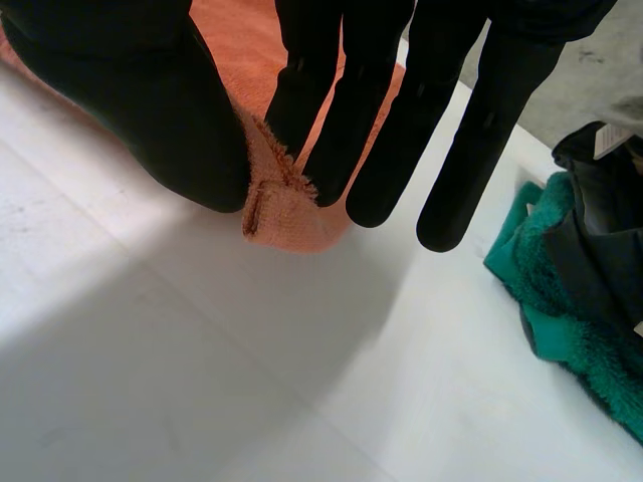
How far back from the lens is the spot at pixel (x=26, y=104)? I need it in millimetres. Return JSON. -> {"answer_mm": 149}
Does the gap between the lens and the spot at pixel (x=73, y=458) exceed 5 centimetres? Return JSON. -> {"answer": true}
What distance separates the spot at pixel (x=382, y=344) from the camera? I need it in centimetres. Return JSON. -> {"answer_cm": 16.0}
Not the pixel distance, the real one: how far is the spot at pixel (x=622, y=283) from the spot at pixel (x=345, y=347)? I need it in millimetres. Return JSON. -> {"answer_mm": 128}
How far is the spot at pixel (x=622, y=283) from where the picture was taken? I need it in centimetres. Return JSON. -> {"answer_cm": 17.3}
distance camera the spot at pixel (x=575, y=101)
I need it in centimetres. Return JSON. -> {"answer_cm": 52.2}
